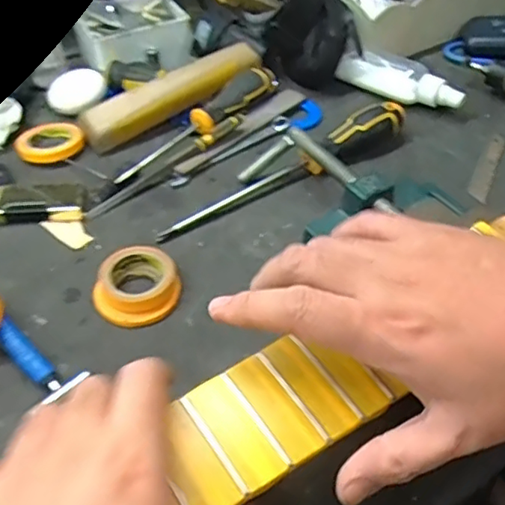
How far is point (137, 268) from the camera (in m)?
0.412
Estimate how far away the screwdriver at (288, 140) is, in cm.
49.9
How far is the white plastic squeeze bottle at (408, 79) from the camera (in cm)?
59.1
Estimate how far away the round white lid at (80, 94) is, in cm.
57.1
